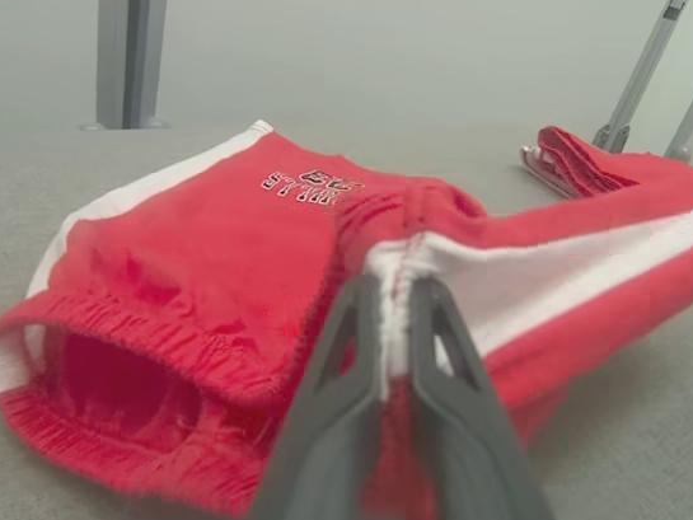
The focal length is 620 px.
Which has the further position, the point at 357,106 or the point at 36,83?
the point at 357,106

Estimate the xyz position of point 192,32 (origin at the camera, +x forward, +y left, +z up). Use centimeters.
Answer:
(72.9, 17.5, 26.3)

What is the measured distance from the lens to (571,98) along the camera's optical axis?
1.166 meters

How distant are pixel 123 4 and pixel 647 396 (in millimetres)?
635

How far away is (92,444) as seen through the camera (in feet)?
0.659

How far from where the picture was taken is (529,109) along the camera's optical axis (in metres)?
1.122

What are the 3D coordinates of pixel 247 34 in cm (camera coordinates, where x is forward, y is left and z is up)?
(76.4, 11.8, 27.4)

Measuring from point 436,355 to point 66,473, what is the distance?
166 millimetres

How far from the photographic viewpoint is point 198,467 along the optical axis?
182 millimetres

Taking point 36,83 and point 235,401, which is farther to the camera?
point 36,83

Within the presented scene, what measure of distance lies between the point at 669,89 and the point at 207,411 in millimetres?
1325

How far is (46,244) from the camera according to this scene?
0.301 meters

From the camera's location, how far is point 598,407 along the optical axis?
292mm

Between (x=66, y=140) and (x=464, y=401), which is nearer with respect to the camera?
(x=464, y=401)

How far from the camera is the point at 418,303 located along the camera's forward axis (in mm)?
96

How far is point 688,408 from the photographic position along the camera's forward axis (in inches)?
12.31

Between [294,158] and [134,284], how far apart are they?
0.195 metres

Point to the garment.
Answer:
[190,275]
